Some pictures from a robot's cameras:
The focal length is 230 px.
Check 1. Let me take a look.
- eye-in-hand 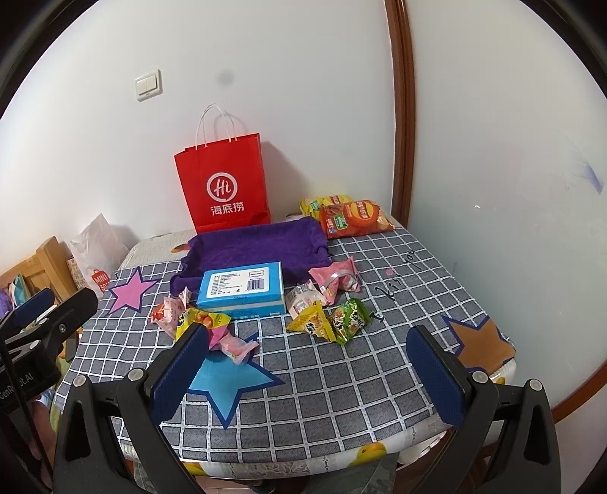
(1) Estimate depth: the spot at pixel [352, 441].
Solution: Roughly 228 millimetres.
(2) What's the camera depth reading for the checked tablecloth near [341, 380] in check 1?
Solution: Roughly 304 millimetres.
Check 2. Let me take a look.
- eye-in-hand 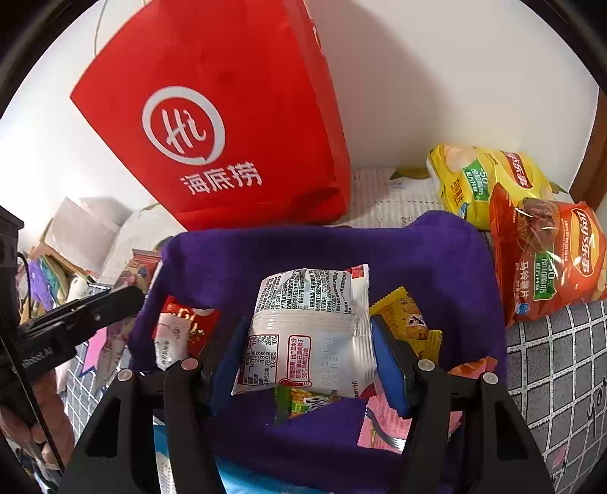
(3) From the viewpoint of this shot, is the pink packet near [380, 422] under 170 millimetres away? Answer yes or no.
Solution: Yes.
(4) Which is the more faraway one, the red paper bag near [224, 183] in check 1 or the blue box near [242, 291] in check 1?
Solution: The red paper bag.
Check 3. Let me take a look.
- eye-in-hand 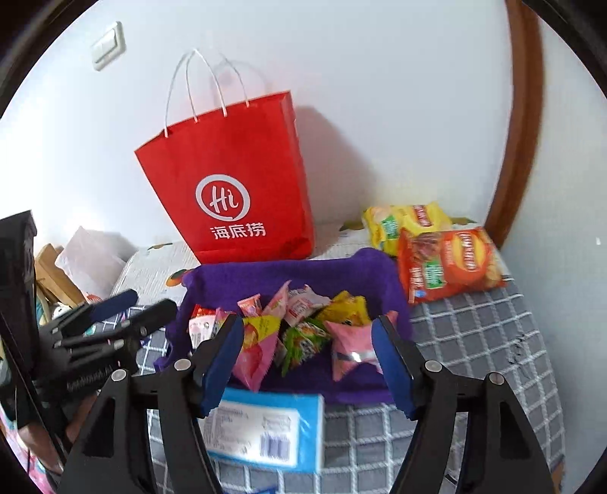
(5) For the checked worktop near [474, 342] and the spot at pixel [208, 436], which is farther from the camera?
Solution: The checked worktop near [474, 342].
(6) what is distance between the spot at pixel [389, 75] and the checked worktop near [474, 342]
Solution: Roughly 441 millimetres.
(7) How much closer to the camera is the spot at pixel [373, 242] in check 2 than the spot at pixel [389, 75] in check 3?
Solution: 84 millimetres.
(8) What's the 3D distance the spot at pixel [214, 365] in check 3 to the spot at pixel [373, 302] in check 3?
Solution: Roughly 292 millimetres.
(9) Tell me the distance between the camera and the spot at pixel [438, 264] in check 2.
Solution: Roughly 175 millimetres.
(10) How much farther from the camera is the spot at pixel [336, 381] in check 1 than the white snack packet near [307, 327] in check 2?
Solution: 204 millimetres.
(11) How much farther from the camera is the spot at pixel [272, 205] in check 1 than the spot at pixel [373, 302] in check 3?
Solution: 427 millimetres.
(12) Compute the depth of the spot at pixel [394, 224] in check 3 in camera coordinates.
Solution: Roughly 379 millimetres.
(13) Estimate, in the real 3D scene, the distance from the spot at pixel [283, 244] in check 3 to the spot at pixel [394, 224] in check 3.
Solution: Roughly 192 millimetres.
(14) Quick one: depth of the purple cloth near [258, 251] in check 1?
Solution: Roughly 584 millimetres.
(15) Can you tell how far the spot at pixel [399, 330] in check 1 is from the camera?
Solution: Roughly 364 millimetres.
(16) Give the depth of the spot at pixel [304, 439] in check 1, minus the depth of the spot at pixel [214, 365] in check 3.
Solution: 158 millimetres.
